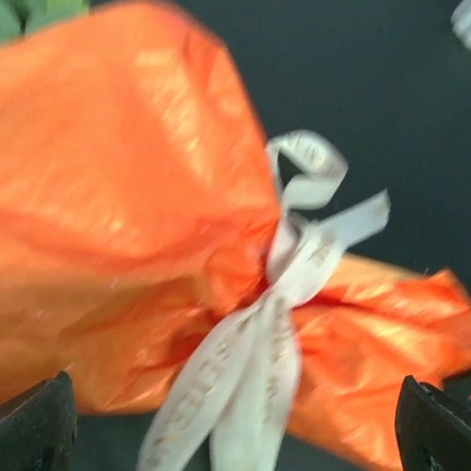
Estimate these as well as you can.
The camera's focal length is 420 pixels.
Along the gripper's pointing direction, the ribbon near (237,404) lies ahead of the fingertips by 7.5 centimetres.
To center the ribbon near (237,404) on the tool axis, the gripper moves 0.1 centimetres to the left and 7.5 centimetres down.
